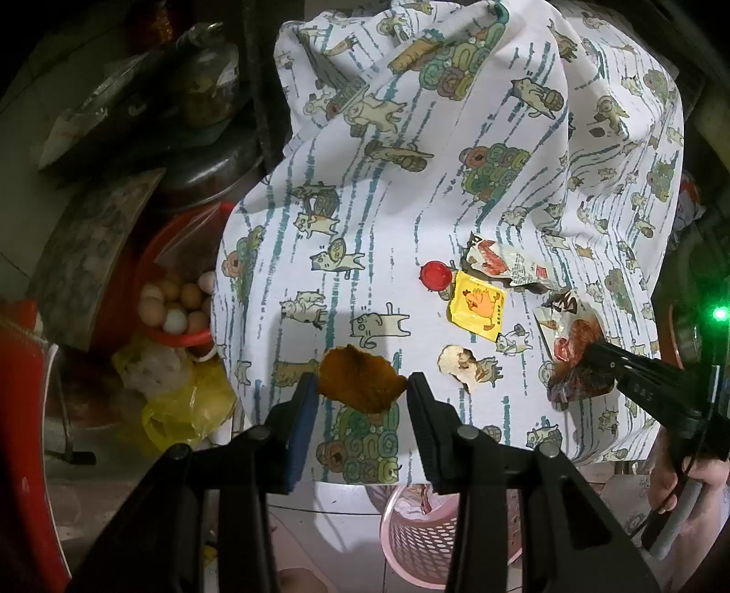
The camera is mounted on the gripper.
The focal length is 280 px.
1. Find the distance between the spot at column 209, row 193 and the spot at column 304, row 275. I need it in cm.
approximately 29.2 cm
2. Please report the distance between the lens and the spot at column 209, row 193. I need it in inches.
approximately 15.3 in
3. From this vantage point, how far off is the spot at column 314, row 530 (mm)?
approximately 411 mm
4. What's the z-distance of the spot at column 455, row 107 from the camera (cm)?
approximately 15.0 cm
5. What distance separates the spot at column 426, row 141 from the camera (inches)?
approximately 7.0 in
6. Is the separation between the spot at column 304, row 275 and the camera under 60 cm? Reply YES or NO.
YES
